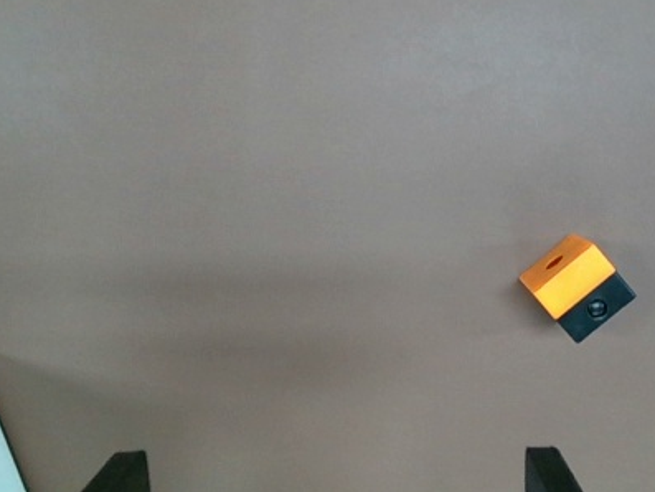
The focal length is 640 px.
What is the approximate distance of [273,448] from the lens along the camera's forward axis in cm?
70.3

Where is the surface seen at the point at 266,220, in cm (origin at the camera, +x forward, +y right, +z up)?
(66.4, -6.2, 2.7)

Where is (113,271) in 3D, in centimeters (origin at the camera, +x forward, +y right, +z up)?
(68.9, -22.3, -2.6)

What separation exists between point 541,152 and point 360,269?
8.63 inches

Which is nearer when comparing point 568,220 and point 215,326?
point 568,220

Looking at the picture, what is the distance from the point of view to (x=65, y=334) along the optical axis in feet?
2.314

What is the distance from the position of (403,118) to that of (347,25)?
0.106 meters

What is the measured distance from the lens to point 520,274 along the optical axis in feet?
2.117

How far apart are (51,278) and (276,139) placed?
0.281 metres

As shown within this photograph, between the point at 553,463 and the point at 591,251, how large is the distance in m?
0.469

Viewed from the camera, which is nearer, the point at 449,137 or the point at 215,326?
the point at 449,137

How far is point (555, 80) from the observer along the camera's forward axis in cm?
61.1

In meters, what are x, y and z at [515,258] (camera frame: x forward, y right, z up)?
(0.643, 0.193, -0.013)

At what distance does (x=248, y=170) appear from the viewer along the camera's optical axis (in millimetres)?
658

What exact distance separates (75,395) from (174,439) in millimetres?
117

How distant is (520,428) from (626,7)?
17.46 inches

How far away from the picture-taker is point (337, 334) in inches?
26.60

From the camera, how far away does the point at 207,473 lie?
2.346ft

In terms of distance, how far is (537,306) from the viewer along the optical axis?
25.55 inches

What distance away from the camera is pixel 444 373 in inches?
26.40
